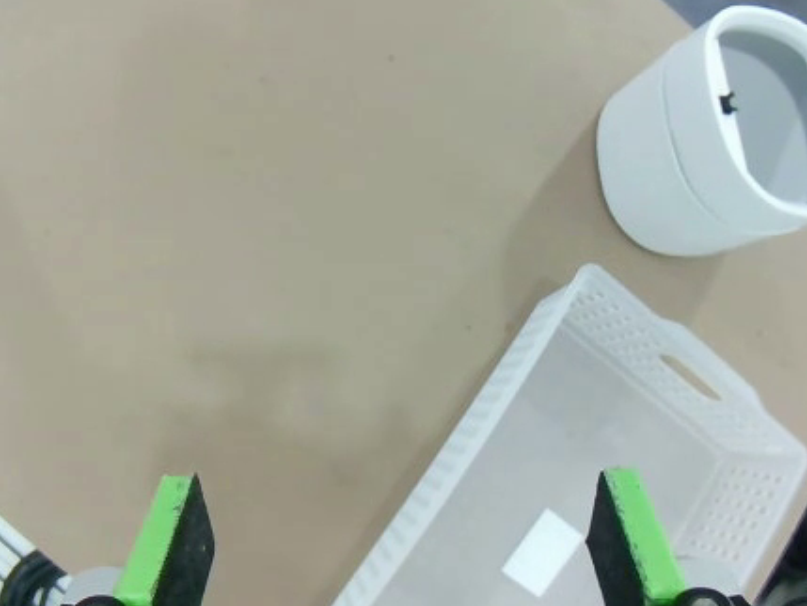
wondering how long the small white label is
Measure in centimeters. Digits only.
5.1
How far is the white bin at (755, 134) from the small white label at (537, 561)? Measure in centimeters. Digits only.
33.2
